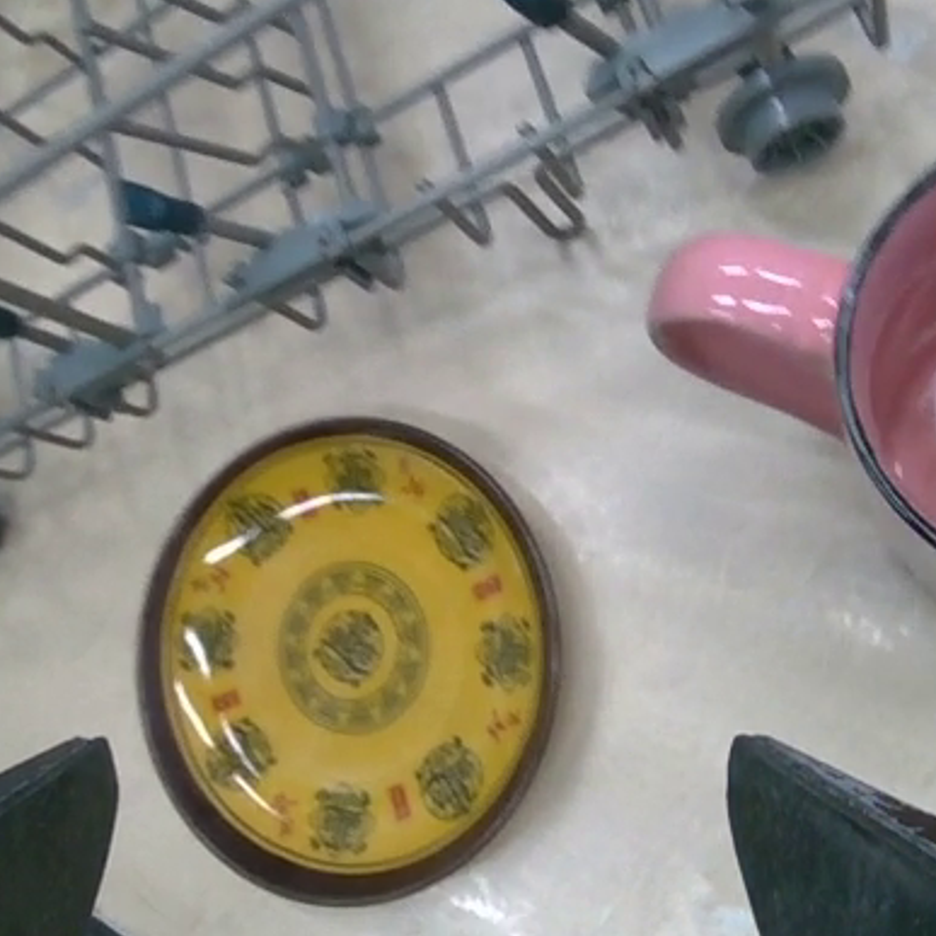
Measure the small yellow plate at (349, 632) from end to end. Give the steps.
Physical span: about 15.2 cm
Endpoints: (331, 903), (365, 418)
Span in pixels = sqrt((365 - 331)^2 + (903 - 418)^2) = 486 px
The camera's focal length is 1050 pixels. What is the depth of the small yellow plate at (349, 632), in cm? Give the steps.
Distance = focal length * physical span / span in pixels = 1050 * 15.2 / 486 = 32.8 cm
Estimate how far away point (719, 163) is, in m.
0.319
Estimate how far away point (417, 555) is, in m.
0.338
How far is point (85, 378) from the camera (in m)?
0.312
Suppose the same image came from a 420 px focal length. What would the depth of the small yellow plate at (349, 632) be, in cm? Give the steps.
Distance = focal length * physical span / span in pixels = 420 * 15.2 / 486 = 13.1 cm
